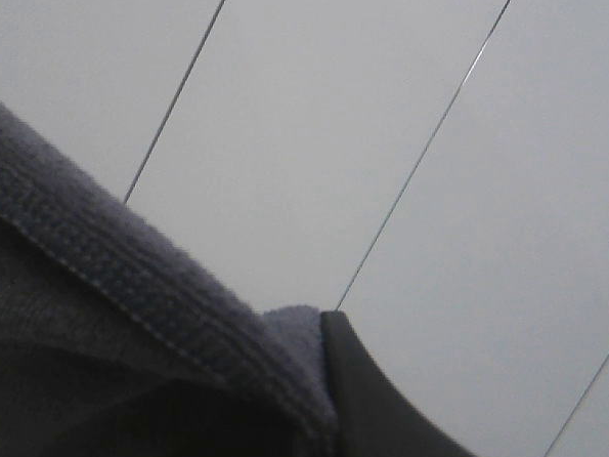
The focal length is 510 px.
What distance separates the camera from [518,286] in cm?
55.4

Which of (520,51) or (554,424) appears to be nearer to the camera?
(520,51)

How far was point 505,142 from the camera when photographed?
0.513 metres

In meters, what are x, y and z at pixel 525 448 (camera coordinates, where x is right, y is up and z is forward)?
(0.259, -0.257, 0.607)

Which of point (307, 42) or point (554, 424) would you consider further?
point (554, 424)

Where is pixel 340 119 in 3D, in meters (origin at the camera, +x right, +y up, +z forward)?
(0.036, 0.108, 0.505)

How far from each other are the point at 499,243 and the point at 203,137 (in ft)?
1.072

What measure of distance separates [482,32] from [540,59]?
0.064 meters

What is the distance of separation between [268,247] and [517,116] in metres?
0.283

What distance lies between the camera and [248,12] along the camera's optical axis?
479mm

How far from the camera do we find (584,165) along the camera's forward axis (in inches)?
20.40

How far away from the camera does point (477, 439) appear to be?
60.5 centimetres

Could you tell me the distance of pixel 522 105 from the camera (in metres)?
0.502

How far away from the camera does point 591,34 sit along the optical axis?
48.4cm

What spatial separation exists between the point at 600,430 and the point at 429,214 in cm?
33.6

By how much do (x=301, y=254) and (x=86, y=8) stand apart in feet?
1.013

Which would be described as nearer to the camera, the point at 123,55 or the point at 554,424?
the point at 123,55

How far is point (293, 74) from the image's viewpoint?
0.494 m

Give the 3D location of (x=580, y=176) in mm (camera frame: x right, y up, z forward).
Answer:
(282, 53, 521)

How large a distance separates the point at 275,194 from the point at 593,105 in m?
0.326

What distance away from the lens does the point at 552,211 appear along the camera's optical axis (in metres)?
0.531
